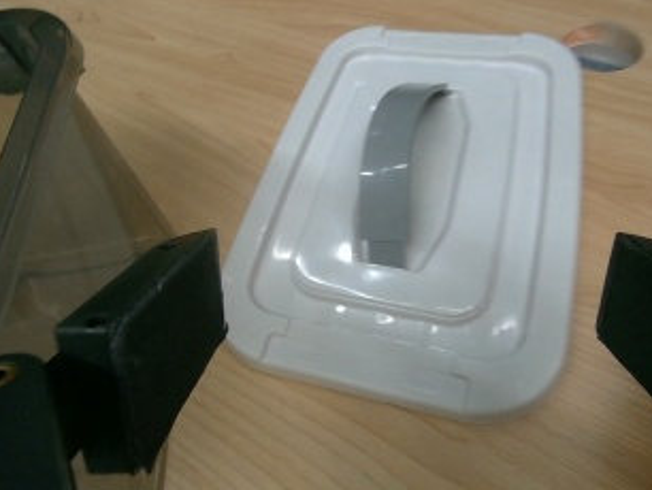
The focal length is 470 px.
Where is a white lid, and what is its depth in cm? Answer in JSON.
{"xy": [435, 335], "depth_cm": 20.8}
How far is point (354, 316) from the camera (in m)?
0.219
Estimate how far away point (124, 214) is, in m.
0.223
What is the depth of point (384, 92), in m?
0.302
